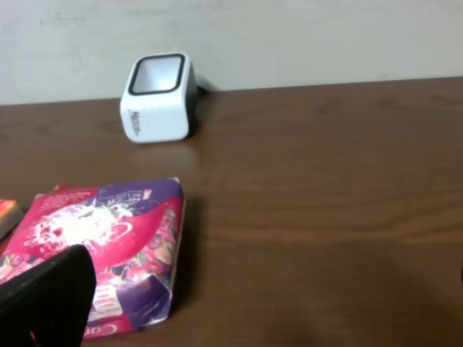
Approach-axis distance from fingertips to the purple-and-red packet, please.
0.154 m
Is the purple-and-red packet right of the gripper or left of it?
left
